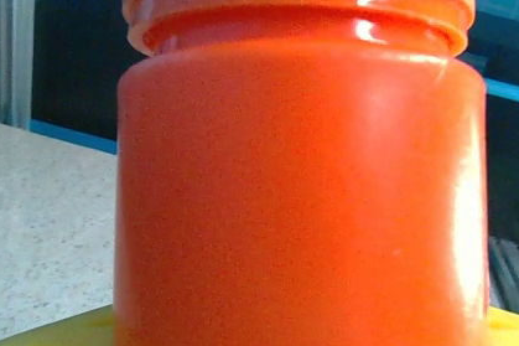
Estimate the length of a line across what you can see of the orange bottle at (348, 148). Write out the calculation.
True size ≈ 4.6 cm
Edges: (118, 148), (484, 148)
Size in the image = 484 - 118 = 366 px
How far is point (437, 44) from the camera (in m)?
0.06
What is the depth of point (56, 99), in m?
0.72
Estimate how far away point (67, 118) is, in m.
0.73
